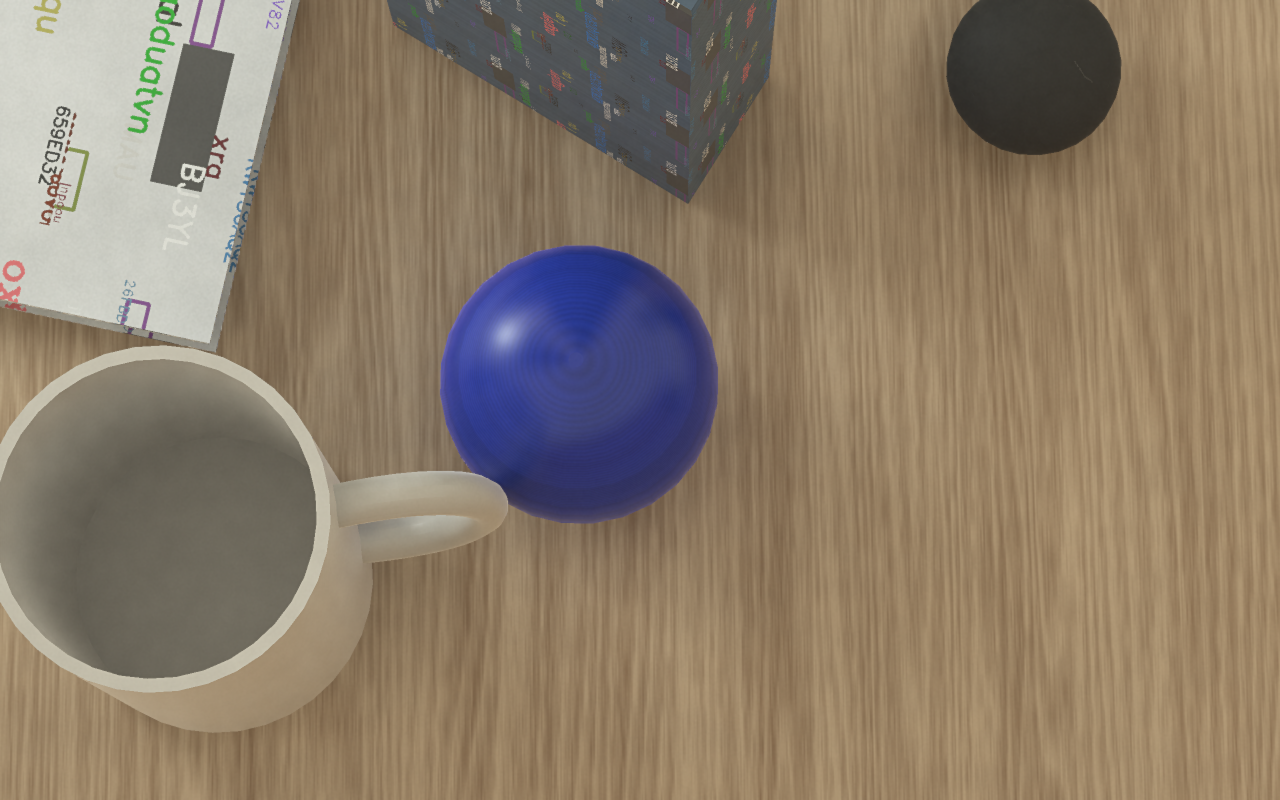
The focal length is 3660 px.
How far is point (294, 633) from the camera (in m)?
0.798
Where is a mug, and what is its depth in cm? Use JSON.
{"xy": [202, 537], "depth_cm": 90.1}
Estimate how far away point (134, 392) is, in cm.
83.0
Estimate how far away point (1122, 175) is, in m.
0.919
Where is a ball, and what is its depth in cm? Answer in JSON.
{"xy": [1033, 72], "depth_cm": 88.0}
